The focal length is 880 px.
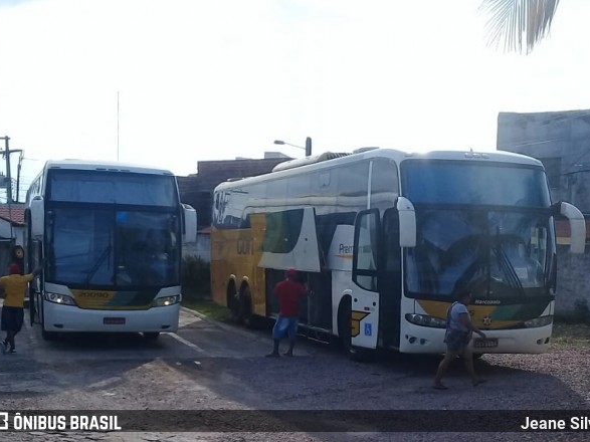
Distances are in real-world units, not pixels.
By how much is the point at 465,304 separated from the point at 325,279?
14.9 ft

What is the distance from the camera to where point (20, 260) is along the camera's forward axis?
2704cm

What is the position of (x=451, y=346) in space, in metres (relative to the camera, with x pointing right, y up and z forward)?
(2.27, -1.81, 12.79)

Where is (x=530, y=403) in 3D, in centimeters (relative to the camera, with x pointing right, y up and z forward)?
(302, -234, 1135)

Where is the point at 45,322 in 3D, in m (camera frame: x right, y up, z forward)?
(-4.86, -1.99, 17.18)

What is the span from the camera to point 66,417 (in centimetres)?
1053

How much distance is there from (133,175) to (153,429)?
8701mm

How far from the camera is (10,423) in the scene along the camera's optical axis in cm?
1024

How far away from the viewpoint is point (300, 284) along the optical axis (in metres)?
17.0

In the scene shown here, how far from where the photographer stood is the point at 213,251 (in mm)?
25738

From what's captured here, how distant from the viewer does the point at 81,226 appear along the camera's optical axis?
56.7ft

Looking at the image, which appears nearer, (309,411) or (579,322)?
(309,411)

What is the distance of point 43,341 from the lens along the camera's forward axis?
18.8 meters

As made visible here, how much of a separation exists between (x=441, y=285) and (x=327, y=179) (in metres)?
4.22

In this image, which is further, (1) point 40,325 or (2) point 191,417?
(1) point 40,325

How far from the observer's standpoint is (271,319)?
21966 mm

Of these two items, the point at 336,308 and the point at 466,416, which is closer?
the point at 466,416

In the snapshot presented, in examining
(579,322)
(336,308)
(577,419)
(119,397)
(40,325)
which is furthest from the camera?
(579,322)

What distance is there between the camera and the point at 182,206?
1839 cm

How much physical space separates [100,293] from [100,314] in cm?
41

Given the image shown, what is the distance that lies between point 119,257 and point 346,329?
186 inches

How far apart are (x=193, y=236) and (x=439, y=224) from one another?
5960 millimetres

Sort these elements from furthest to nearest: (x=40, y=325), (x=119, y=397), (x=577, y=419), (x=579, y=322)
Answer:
1. (x=579, y=322)
2. (x=40, y=325)
3. (x=119, y=397)
4. (x=577, y=419)
